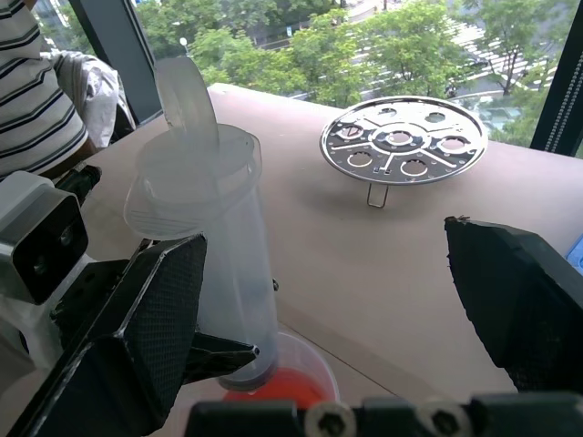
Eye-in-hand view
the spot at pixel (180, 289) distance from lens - 3.2in
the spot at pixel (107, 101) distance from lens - 39.5in
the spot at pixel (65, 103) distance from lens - 31.6in
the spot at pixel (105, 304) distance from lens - 2.5in
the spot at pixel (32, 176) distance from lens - 6.1in
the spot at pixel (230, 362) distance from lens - 6.2in
